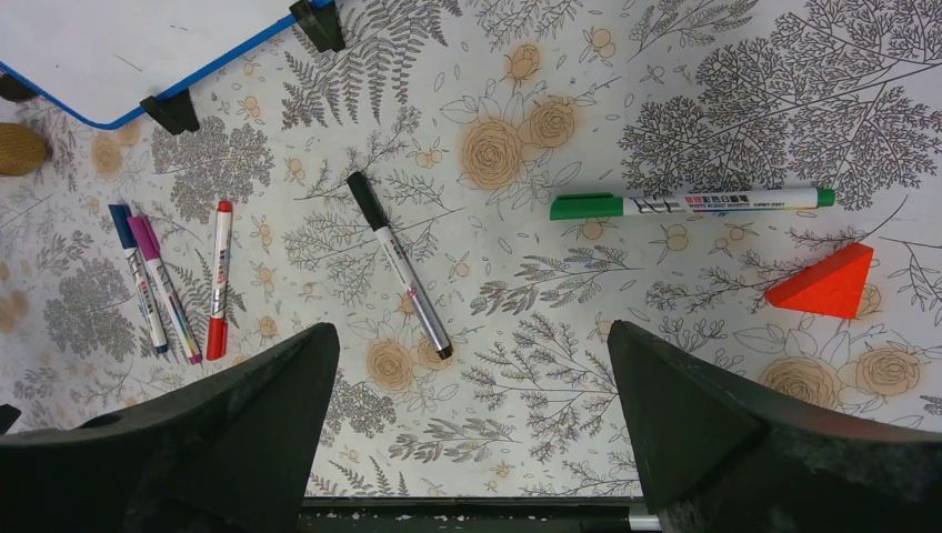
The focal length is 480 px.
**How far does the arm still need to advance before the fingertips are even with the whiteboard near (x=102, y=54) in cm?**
Around 24.7cm to go.

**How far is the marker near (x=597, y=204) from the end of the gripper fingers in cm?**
Distance is 15.3cm.

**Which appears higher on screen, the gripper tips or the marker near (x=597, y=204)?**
The marker near (x=597, y=204) is higher in the shot.

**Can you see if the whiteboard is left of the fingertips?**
Yes.

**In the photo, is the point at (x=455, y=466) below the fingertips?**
Yes.

